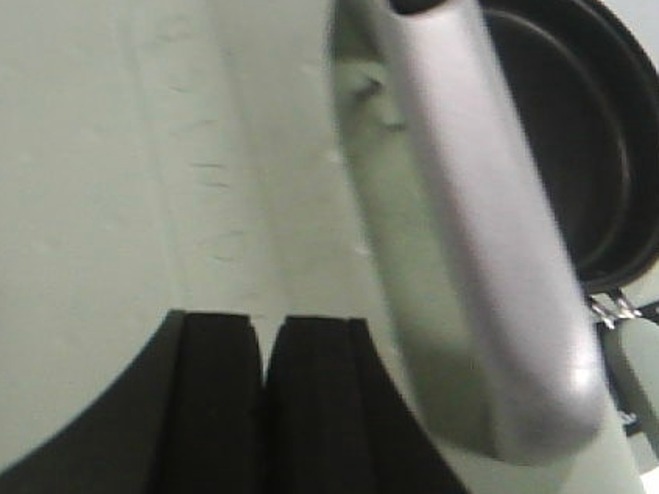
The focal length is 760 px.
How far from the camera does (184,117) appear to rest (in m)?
0.219

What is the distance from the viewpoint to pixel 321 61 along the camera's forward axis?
0.227 metres

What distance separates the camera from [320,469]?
0.265 feet

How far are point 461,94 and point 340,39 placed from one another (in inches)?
2.06

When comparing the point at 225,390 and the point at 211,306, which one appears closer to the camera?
the point at 225,390

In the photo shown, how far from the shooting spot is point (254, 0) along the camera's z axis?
226 millimetres

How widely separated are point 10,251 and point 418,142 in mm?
116

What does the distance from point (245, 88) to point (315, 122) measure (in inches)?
0.92

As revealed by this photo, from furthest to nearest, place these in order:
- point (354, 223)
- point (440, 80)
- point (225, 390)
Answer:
point (354, 223)
point (440, 80)
point (225, 390)

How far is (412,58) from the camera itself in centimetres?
17.1

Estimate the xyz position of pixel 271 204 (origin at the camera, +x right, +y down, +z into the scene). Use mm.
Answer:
(-17, -12, 221)

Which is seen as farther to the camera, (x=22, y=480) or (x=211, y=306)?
(x=211, y=306)

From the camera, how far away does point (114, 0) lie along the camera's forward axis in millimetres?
220

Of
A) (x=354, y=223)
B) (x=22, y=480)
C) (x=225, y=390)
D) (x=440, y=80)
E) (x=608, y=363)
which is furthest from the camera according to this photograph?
(x=608, y=363)

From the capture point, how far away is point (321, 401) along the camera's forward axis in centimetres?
9.3

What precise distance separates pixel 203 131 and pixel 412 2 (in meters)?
0.076

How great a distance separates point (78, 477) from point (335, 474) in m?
0.026

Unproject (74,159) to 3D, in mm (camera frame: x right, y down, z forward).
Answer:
(-73, -25, 212)

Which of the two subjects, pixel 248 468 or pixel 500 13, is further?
pixel 500 13

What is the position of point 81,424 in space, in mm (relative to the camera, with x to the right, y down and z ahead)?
(-27, 19, 83)

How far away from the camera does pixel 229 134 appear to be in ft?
0.724

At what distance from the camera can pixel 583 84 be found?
41.1 centimetres
